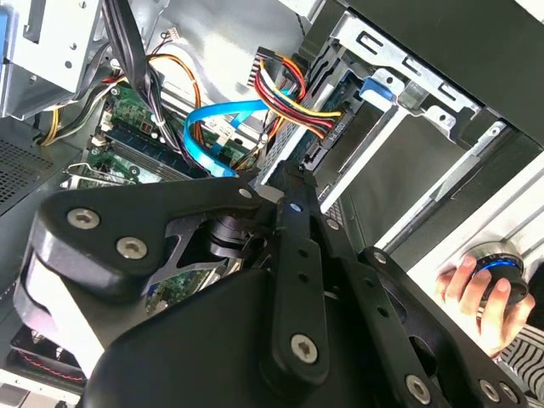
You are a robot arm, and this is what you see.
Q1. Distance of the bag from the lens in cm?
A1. I can't spot any bag.

Q2. Find the distance between the surface at (x=301, y=128) and the camera. [cm]
A2. About 19.2 cm.

Q3. Are the camera and the round knob more than 74 cm apart?
A3. no

Q4. The surface at (x=473, y=176) is how far from the surface at (x=145, y=142) in cm?
A4. They're about 27.8 cm apart.

